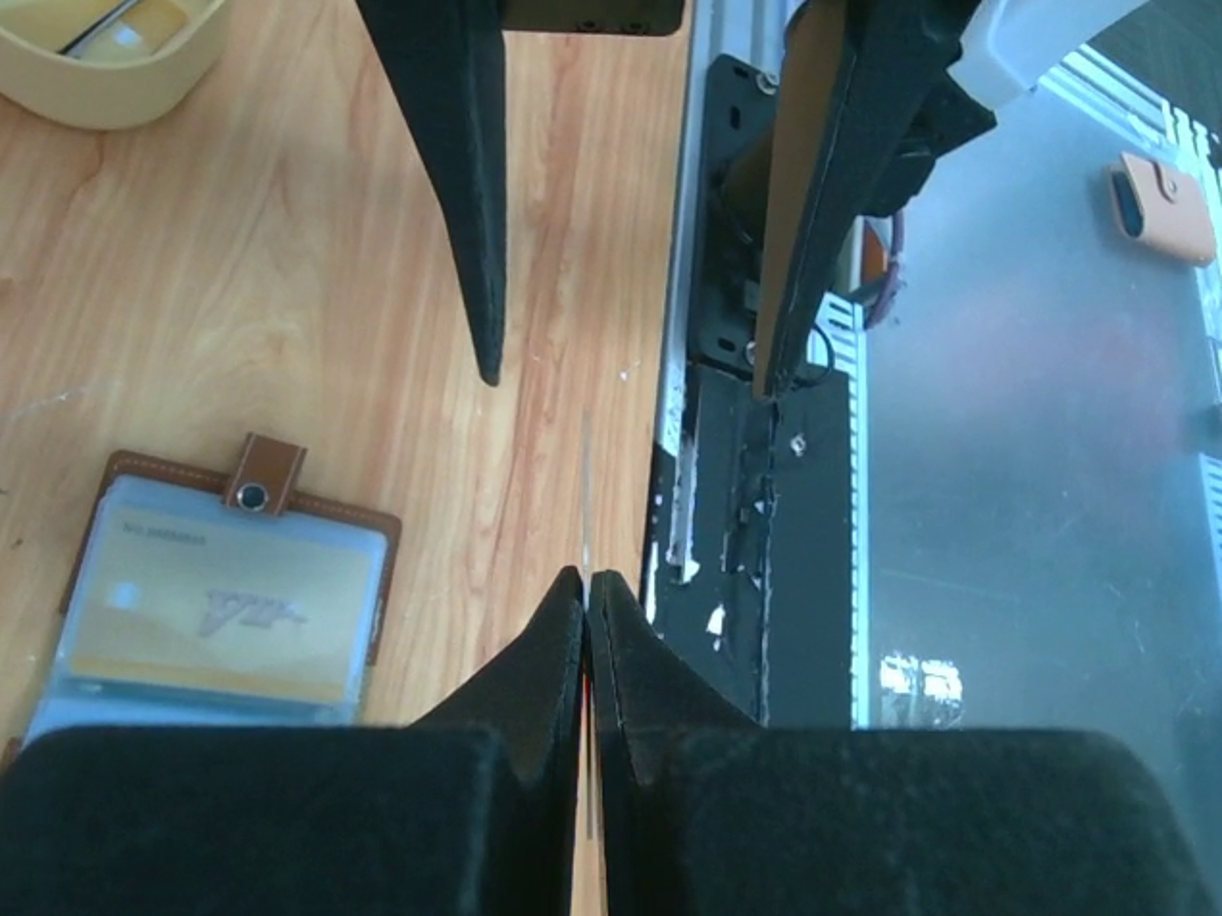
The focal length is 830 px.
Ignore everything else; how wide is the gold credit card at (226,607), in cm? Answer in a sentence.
In reality, the gold credit card at (226,607) is 5.4 centimeters wide.
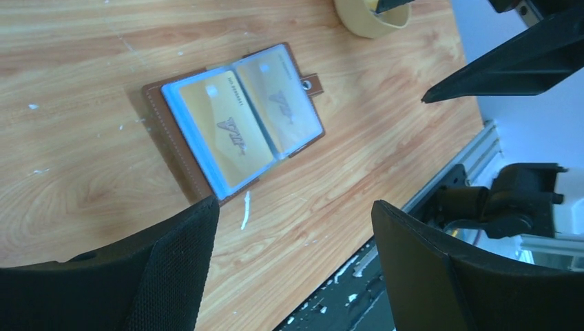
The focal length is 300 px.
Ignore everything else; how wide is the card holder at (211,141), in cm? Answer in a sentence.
In reality, the card holder at (211,141) is 9.4 centimeters wide.
